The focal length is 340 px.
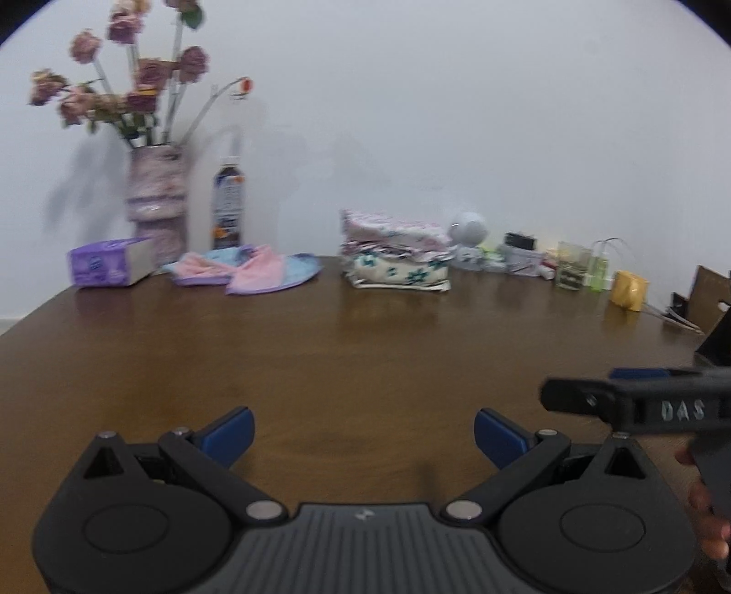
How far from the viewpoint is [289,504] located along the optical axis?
0.523 ft

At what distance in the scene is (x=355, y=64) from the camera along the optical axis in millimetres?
575

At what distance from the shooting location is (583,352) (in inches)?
14.77

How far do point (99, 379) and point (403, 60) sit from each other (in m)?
0.811

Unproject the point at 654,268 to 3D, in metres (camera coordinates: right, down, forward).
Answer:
(1.139, -0.247, 0.961)

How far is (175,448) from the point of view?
0.259 feet

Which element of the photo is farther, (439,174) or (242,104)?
(439,174)

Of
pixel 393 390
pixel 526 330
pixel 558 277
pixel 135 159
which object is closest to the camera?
pixel 393 390

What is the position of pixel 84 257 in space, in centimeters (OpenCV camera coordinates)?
(-46.5, -12.2, 40.8)

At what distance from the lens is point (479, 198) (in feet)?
2.479

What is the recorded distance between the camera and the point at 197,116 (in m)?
0.559

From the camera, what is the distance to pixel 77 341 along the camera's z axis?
0.280 meters

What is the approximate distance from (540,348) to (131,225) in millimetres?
833

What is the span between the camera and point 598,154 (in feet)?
2.439

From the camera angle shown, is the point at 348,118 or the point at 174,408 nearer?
the point at 174,408

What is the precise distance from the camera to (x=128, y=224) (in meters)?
0.617

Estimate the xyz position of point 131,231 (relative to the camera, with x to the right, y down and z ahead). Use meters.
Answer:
(-0.543, -0.231, 0.626)

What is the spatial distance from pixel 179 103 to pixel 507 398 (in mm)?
811

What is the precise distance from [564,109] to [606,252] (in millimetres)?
475

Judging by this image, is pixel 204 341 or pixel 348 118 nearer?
pixel 204 341

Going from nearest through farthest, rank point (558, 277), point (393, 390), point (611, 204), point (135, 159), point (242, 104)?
point (393, 390) < point (135, 159) < point (242, 104) < point (558, 277) < point (611, 204)

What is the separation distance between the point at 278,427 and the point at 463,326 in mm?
277

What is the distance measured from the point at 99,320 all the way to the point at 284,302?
0.254 m
